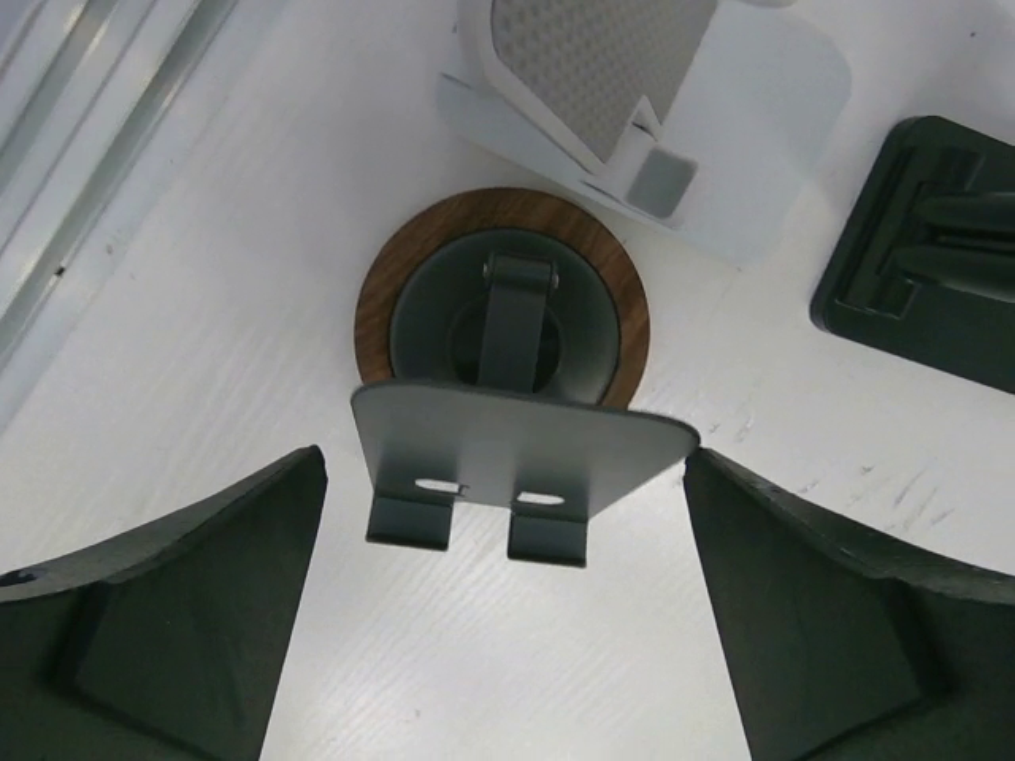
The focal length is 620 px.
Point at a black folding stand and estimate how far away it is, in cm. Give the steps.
Position in the image: (936, 238)
Edges: (908, 359), (983, 135)
Size in the image = √((983 - 908)² + (359 - 135)²) = 236 px
True size ≈ 7.1 cm
Distance = focal length · true size / size in the image = 620 · 7.1 / 236 = 18.7 cm
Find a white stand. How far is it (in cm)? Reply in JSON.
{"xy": [635, 95], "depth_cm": 11.6}
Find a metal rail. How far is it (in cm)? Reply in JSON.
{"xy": [95, 143], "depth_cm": 18.5}
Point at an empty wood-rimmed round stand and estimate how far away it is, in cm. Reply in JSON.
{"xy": [500, 340], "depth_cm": 17.4}
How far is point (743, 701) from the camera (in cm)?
11.4
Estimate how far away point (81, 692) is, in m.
0.07
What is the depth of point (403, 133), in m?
0.18
